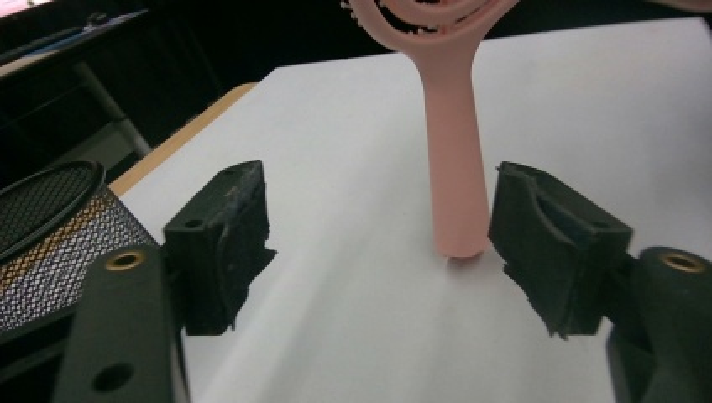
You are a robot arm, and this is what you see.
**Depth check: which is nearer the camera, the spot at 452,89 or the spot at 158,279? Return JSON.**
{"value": "spot at 158,279"}

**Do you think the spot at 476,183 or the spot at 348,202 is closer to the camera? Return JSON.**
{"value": "spot at 476,183"}

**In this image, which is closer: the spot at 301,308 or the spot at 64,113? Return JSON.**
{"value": "spot at 301,308"}

